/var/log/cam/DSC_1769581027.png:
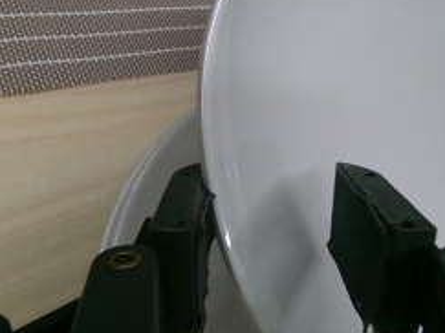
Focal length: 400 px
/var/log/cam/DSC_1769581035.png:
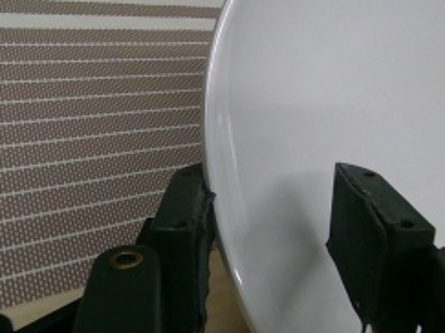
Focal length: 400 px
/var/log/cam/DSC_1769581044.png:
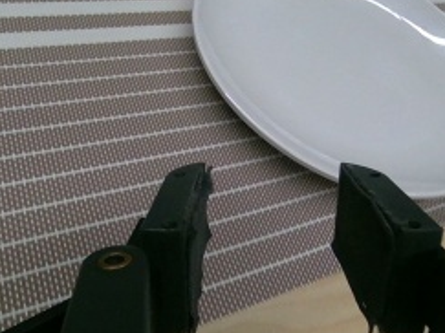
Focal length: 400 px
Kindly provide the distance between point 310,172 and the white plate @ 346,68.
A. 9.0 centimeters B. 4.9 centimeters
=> A
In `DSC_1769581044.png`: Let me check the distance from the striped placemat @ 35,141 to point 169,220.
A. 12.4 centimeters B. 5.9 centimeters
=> A
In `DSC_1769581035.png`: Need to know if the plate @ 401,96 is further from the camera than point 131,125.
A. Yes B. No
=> B
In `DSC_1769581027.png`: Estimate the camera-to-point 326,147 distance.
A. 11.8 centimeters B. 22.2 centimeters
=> A
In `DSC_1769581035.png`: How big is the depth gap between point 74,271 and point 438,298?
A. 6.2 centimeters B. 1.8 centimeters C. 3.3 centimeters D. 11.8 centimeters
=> D
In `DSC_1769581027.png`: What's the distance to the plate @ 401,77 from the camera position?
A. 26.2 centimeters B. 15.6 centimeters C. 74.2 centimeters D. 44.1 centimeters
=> B
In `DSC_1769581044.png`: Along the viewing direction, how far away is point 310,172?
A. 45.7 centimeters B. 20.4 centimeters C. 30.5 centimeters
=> B
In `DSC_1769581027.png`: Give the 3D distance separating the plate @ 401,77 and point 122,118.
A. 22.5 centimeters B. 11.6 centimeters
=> B
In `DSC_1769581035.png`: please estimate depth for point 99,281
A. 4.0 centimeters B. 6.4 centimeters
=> B
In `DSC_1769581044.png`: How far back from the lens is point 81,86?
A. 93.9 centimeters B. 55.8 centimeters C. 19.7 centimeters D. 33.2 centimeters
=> C
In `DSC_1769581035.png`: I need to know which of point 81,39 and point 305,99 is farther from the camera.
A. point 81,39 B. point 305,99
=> A
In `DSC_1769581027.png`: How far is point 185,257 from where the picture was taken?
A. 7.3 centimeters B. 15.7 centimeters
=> A
